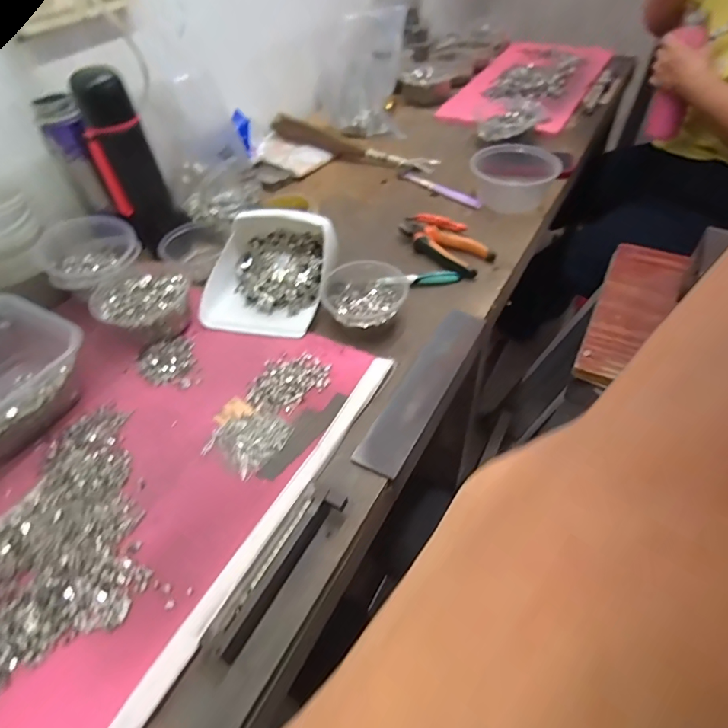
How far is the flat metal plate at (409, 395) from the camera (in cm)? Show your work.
Opposite edges: (472, 316), (370, 471)
Real size across the line of sight ~ 20.9 cm
Size in pixels = sqrt((472 - 370)**2 + (471 - 316)**2) = 186 px
Focal length ~ 460 px
Distance from the camera = focal length * real size / size in pixels = 460 * 20.9 / 186 = 51.7 cm
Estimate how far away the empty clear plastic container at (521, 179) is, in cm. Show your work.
Opposite edges: (470, 169), (562, 169)
Real size across the line of sight ~ 15.1 cm
Size in pixels = 562 - 470 = 92 px
Distance from the camera = focal length * real size / size in pixels = 460 * 15.1 / 92 = 75.5 cm
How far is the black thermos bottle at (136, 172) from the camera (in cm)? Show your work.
Opposite edges: (70, 75), (156, 255)
Real size across the line of sight ~ 27.1 cm
Size in pixels = sqrt((156 - 70)**2 + (255 - 75)**2) = 199 px
Distance from the camera = focal length * real size / size in pixels = 460 * 27.1 / 199 = 62.6 cm
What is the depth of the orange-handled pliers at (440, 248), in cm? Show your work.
Opposite edges: (408, 218), (487, 262)
Real size across the line of sight ~ 13.5 cm
Size in pixels = sqrt((487 - 408)**2 + (262 - 218)**2) = 90 px
Distance from the camera = focal length * real size / size in pixels = 460 * 13.5 / 90 = 69.0 cm
